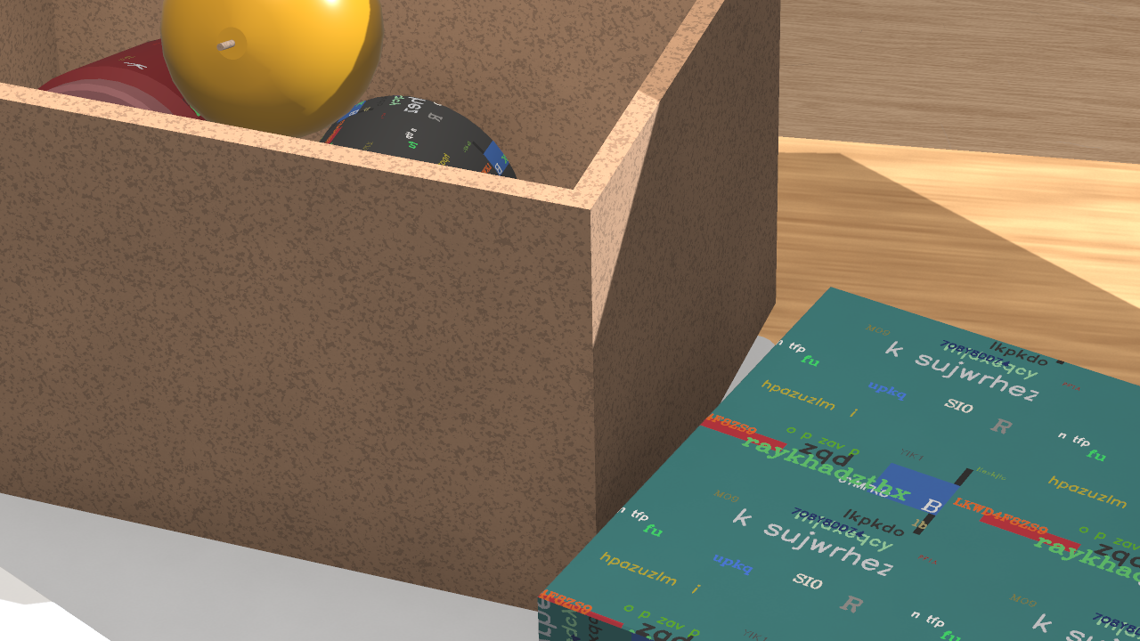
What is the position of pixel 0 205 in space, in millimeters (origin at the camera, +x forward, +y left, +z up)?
(1321, 192, 39)

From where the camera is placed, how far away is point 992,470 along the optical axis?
1.31 m

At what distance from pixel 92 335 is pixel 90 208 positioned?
53 millimetres

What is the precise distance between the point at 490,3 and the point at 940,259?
0.675 ft

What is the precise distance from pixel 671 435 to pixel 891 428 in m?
0.09

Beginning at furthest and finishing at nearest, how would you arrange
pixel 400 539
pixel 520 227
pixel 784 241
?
pixel 784 241
pixel 400 539
pixel 520 227

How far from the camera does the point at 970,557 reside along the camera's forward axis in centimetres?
127.5

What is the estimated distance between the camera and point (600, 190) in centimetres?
124.3

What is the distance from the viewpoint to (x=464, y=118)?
1.44m

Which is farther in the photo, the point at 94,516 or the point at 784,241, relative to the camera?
the point at 784,241

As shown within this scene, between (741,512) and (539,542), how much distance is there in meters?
0.07

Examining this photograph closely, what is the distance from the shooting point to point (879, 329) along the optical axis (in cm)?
137.9

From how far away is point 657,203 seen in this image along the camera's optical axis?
130.6 cm

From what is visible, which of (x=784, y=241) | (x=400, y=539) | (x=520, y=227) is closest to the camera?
(x=520, y=227)

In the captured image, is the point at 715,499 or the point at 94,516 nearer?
the point at 715,499

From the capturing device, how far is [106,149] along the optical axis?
1290 mm

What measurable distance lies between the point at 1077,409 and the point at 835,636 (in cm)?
14.7

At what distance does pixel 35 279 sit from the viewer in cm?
133.4

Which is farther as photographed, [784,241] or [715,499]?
[784,241]

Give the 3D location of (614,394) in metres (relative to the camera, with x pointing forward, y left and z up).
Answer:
(1.299, -0.015, -0.025)

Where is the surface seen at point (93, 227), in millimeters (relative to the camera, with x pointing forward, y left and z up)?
(1312, 160, 31)

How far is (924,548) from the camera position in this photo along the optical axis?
1279mm

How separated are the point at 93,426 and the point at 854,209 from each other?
336 mm
